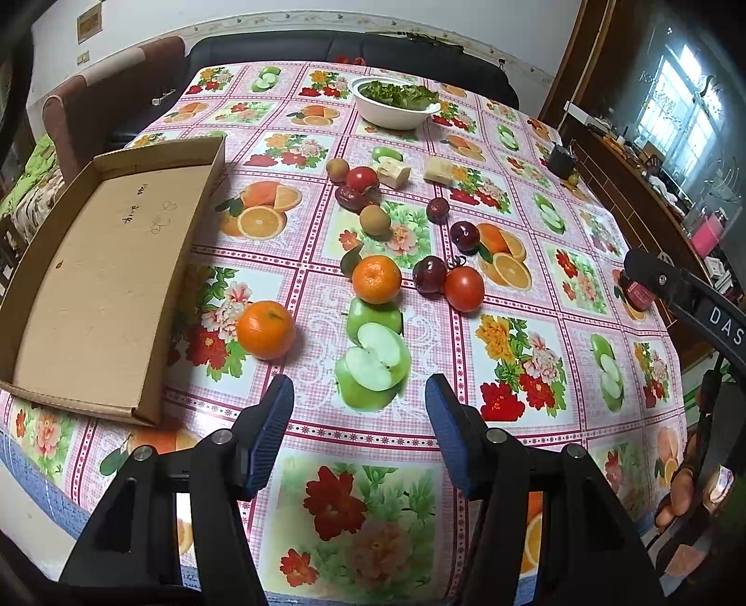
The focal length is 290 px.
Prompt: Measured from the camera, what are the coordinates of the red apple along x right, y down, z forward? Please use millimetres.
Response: (3, -122, 258)

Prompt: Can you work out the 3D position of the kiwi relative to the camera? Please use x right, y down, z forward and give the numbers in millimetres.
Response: (14, -72, 235)

